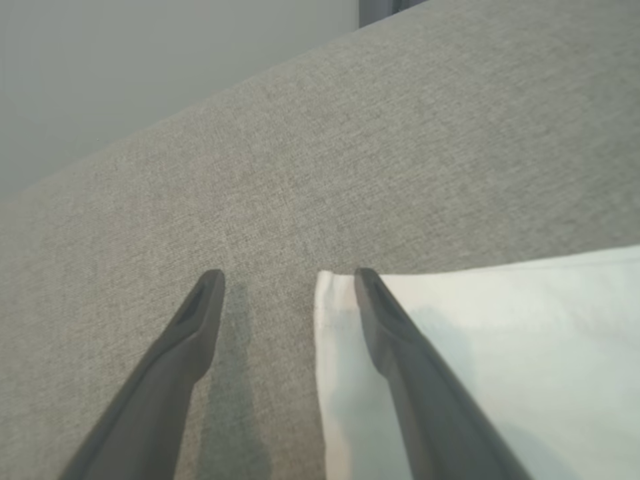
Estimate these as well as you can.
Is point [507, 57] nearer the camera than point [76, 419] is?
Answer: No.
what is distance between point [523, 113] and point [307, 379]
In centimetres, please.
Answer: 12.8 centimetres.
What's the distance from my viewpoint to point [188, 141], in centimetres?
Answer: 14.5 centimetres.
